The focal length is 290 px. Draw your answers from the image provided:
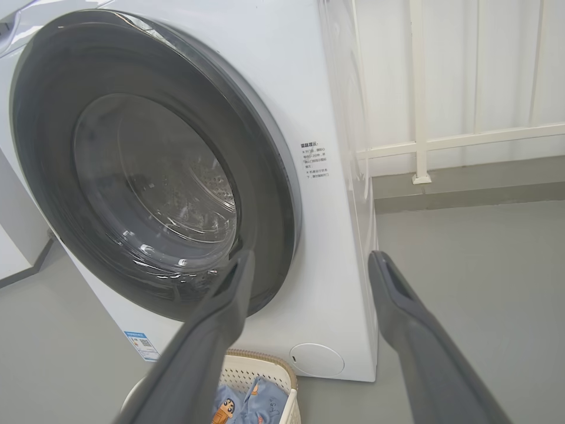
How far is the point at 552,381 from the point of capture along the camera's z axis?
455 mm

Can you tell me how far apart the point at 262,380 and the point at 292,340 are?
9.5 cm

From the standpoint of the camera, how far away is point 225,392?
549 millimetres

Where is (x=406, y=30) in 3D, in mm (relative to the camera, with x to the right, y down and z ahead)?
(456, -670, 1077)

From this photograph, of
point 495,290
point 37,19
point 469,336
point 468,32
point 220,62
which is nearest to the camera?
point 220,62

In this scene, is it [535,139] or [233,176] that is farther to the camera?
[535,139]

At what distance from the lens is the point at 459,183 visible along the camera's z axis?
3.758 feet

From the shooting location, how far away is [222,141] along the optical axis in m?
0.362

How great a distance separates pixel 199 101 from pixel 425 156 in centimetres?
110.0

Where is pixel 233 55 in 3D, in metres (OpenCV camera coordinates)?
(-0.055, -0.178, 0.349)

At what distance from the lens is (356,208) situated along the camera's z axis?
419 millimetres

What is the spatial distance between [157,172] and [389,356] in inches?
23.23

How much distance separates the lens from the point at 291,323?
0.522 m

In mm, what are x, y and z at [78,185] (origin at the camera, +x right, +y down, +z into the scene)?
(-351, -44, 521)

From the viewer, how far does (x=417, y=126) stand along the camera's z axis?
1161 millimetres

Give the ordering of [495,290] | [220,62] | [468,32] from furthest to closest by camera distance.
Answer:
[468,32] > [495,290] > [220,62]

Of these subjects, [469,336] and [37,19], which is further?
[469,336]

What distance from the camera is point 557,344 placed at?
0.513 metres

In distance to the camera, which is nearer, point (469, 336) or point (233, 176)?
point (233, 176)

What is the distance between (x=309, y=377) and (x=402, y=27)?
1.211 meters

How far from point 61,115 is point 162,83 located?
20.5 centimetres

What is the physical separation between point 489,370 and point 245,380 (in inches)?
19.18

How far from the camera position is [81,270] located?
638 mm
